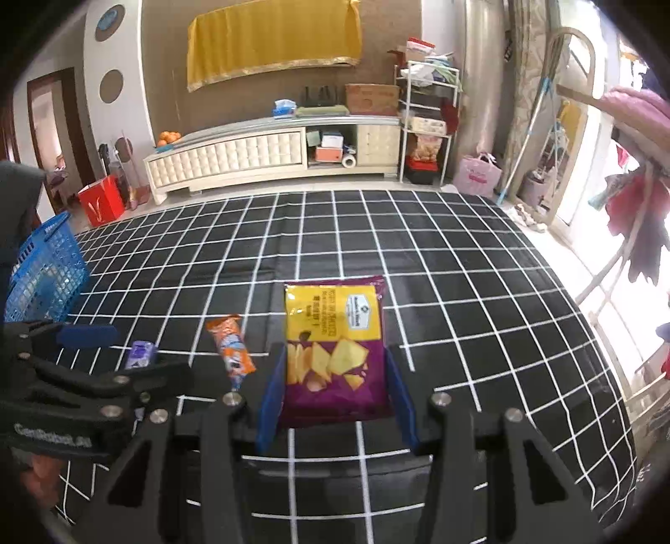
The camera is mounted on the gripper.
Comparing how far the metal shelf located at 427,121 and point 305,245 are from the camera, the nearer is point 305,245.
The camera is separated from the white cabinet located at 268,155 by 1.41m.
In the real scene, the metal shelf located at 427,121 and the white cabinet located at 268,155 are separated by 1.00m, point to point.
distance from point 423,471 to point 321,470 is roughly 0.08m
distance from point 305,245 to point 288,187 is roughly 1.29m
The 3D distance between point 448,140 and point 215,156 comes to 1.49m.
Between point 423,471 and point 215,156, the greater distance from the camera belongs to point 215,156.
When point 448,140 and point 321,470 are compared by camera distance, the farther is point 448,140.
